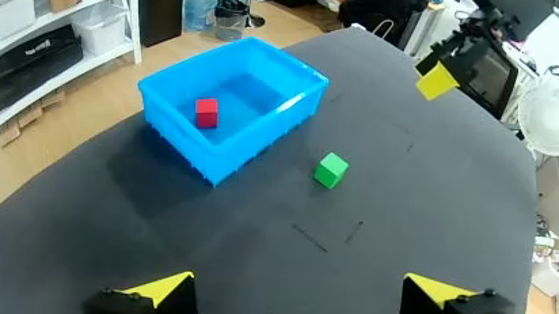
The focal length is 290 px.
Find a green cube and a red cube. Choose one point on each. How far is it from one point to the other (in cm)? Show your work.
Green cube: pixel (330, 170), depth ≈ 35.9 cm
Red cube: pixel (206, 112), depth ≈ 36.5 cm
Difference in the image plane ≈ 18.1 cm
Depth difference = 36.5 - 35.9 = 0.6 cm
Distance = √(difference in the image plane² + depth difference²) = √(18.1² + 0.6²) = 18.1 cm
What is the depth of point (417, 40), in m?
2.387
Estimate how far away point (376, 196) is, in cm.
38.8
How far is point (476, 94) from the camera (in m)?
1.292
